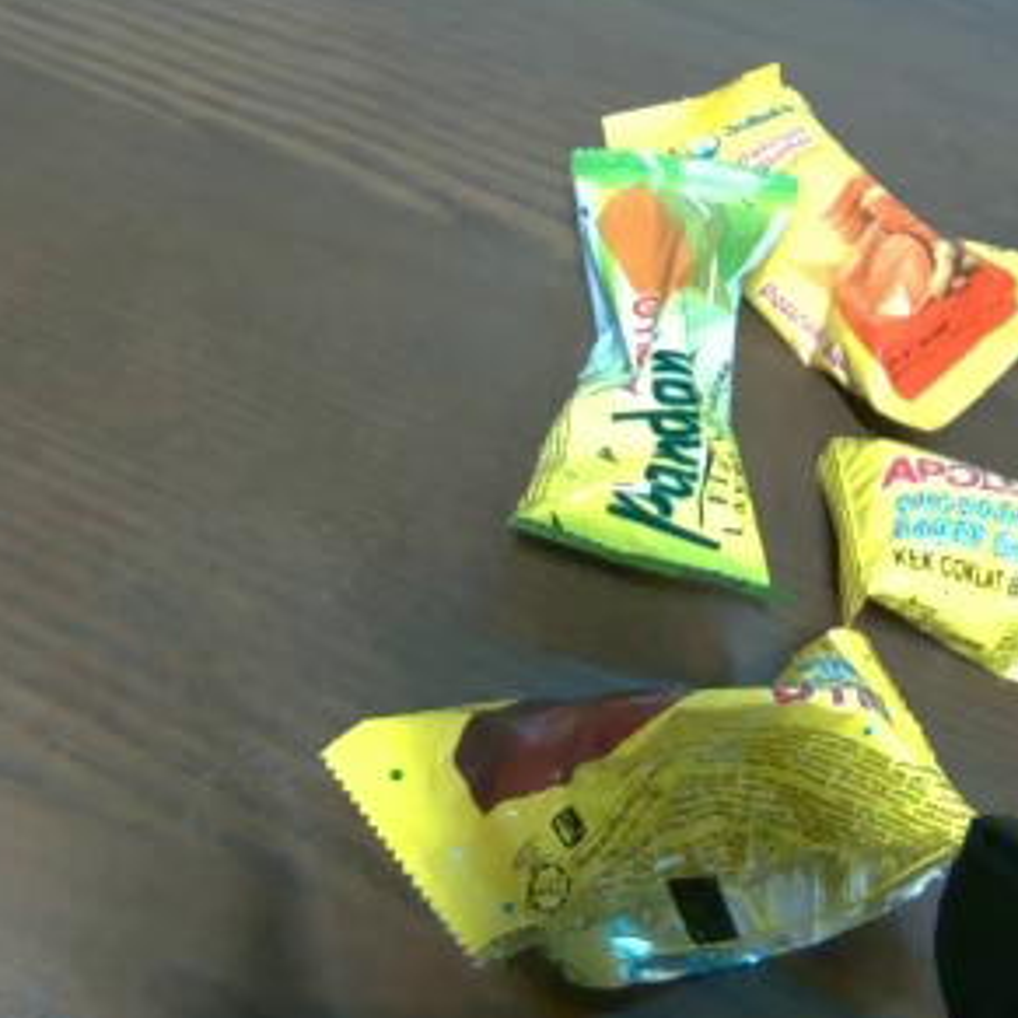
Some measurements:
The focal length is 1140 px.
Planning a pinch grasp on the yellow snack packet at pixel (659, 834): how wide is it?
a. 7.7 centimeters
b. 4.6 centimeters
b

